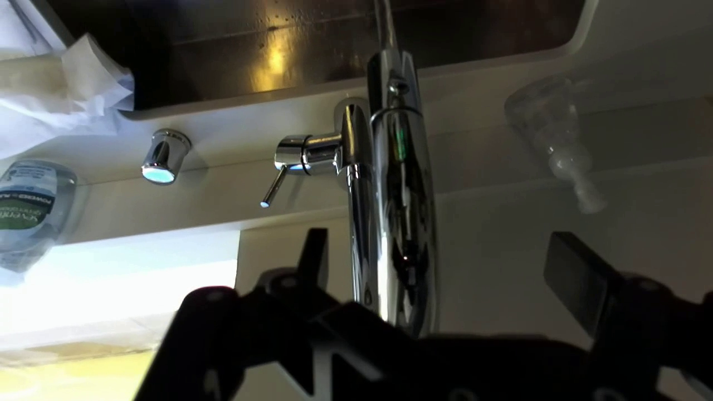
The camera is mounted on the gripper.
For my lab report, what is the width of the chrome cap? 4 centimetres
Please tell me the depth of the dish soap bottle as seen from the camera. 51 centimetres
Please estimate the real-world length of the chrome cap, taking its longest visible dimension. 7 centimetres
